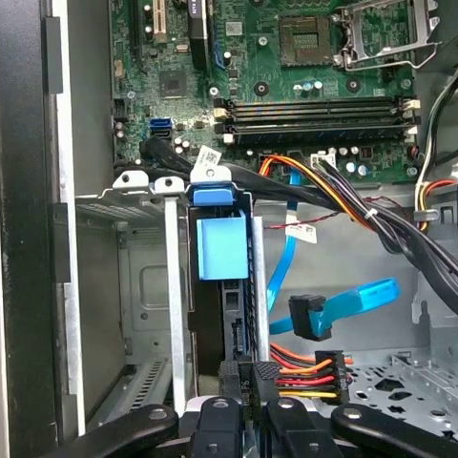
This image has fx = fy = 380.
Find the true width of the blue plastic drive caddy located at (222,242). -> 2.1 cm
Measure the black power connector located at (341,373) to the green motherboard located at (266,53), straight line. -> 25.0 cm
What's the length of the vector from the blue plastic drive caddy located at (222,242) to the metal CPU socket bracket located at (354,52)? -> 23.0 cm
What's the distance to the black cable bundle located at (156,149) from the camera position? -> 25.2 cm
